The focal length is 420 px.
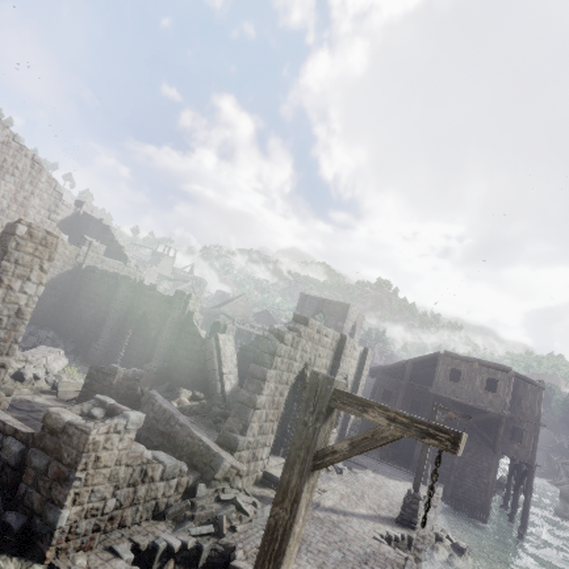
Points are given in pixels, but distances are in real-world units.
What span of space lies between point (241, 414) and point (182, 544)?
489 cm

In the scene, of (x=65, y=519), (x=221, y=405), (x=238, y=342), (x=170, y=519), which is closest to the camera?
(x=65, y=519)

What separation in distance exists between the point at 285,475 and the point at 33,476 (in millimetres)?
6556

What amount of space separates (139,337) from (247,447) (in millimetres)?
14894

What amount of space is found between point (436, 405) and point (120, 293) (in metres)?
20.2

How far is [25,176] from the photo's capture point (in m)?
25.5

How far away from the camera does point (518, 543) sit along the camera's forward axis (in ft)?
87.4

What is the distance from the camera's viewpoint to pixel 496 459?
2940cm

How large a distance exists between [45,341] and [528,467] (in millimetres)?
32571

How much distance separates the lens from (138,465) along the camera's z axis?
32.3 feet

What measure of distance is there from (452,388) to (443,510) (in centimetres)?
779

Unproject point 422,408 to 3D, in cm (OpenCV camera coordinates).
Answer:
(1120, 1006, 3434)

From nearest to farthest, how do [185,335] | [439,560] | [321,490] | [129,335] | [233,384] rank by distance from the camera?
1. [321,490]
2. [439,560]
3. [233,384]
4. [185,335]
5. [129,335]

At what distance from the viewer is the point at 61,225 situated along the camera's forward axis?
38.2m

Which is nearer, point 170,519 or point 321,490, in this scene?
point 170,519

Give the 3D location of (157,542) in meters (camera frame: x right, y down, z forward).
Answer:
(-2.87, 5.81, 9.59)

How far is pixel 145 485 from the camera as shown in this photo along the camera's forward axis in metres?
10.2

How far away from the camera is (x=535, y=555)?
82.8ft

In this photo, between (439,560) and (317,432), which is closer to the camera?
(317,432)

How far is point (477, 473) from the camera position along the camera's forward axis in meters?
29.6

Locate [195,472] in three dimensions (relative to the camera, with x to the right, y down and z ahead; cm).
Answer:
(-257, 541, 1219)

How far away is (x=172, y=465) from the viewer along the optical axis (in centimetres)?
1094

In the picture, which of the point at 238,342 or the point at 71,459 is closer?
the point at 71,459
